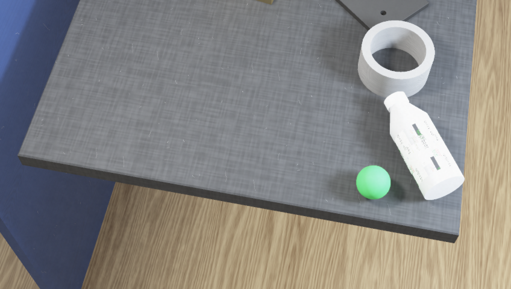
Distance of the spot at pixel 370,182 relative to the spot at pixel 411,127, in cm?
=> 9.1 cm
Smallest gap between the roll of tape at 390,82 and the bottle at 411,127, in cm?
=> 1.2 cm
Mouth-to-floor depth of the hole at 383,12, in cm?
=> 0.7 cm
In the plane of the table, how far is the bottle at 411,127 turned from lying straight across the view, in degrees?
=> 69°
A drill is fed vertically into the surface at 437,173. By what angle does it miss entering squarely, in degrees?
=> 20°
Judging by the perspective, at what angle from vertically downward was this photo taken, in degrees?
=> 30°
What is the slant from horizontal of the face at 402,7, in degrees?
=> 0°
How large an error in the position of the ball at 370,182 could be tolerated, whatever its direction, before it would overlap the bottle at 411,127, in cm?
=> 2.9 cm
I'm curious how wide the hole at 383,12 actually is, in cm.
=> 0.9 cm
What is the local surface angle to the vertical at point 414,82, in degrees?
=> 0°
